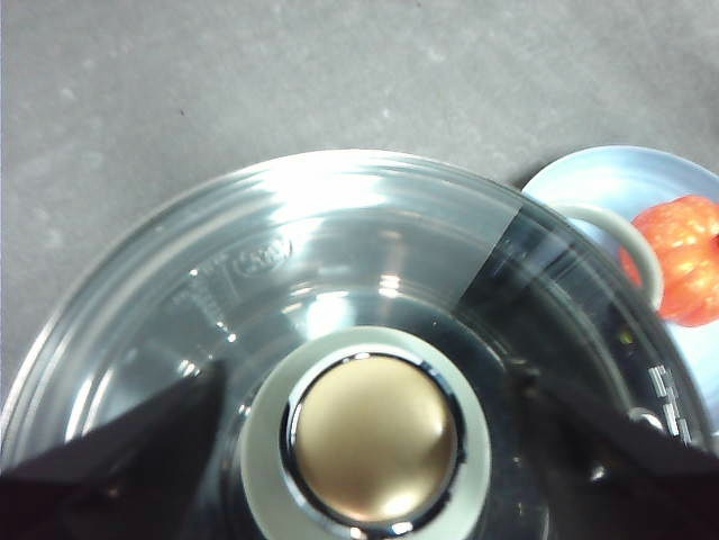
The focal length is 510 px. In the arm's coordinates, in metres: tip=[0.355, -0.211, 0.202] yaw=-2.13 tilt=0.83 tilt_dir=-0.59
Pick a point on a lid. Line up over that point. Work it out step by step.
Lid: pixel (258, 275)
Going straight down, the gripper lands at: (367, 373)
Offset right in the picture ≈ -0.045 m
Offset up in the picture ≈ 0.064 m
Picture right, in the arm's axes = (cos(yaw), sin(yaw)) = (cos(-2.13), sin(-2.13)) = (-0.531, -0.848)
Picture up, in the arm's axes = (-sin(yaw), cos(yaw)) = (0.848, -0.531)
Move = offset right × picture right + offset up × picture up = -0.045 × (-0.531, -0.848) + 0.064 × (0.848, -0.531) = (0.078, 0.004) m
New position = tip + move = (0.355, -0.211) + (0.078, 0.004) = (0.433, -0.207) m
Distance to move = √(0.078² + 0.004²) = 0.078 m
Lined up already (within 0.02 m)? 0.078 ≥ 0.02, so no
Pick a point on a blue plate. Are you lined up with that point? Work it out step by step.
Blue plate: pixel (622, 179)
Going straight down, the gripper lands at: (367, 373)
Offset right in the picture ≈ 0.197 m
Offset up in the picture ≈ 0.200 m
Picture right, in the arm's axes = (cos(yaw), sin(yaw)) = (cos(-2.13), sin(-2.13)) = (-0.531, -0.848)
Picture up, in the arm's axes = (-sin(yaw), cos(yaw)) = (0.848, -0.531)
Move = offset right × picture right + offset up × picture up = 0.197 × (-0.531, -0.848) + 0.200 × (0.848, -0.531) = (0.065, -0.273) m
New position = tip + move = (0.355, -0.211) + (0.065, -0.273) = (0.420, -0.484) m
Distance to move = √(0.065² + (-0.273)²) = 0.281 m
Lined up (within 0.02 m)? 0.281 ≥ 0.02, so no
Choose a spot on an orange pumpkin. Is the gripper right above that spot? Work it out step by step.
Orange pumpkin: pixel (680, 227)
Going straight down, the gripper lands at: (367, 373)
Offset right in the picture ≈ 0.197 m
Offset up in the picture ≈ 0.132 m
Picture right, in the arm's axes = (cos(yaw), sin(yaw)) = (cos(-2.13), sin(-2.13)) = (-0.531, -0.848)
Picture up, in the arm's axes = (-sin(yaw), cos(yaw)) = (0.848, -0.531)
Move = offset right × picture right + offset up × picture up = 0.197 × (-0.531, -0.848) + 0.132 × (0.848, -0.531) = (0.007, -0.237) m
New position = tip + move = (0.355, -0.211) + (0.007, -0.237) = (0.362, -0.448) m
Distance to move = √(0.007² + (-0.237)²) = 0.237 m
Lined up (within 0.02 m)? 0.237 ≥ 0.02, so no
